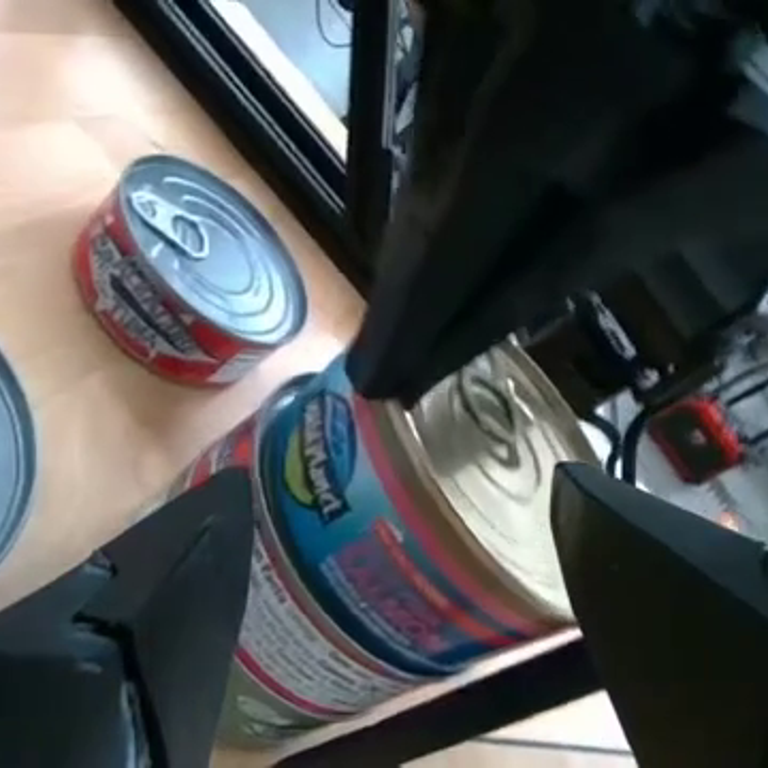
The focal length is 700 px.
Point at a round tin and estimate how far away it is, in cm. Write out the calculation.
Pixel: (184, 265)
Endpoints: (109, 198), (265, 355)
Apparent size = √((265 - 109)² + (355 - 198)²) = 221 px
True size ≈ 7.5 cm
Depth = focal length × true size / apparent size = 700 × 7.5 / 221 = 23.8 cm
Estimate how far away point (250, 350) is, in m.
0.247
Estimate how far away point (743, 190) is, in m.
0.102
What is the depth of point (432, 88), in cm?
12.6
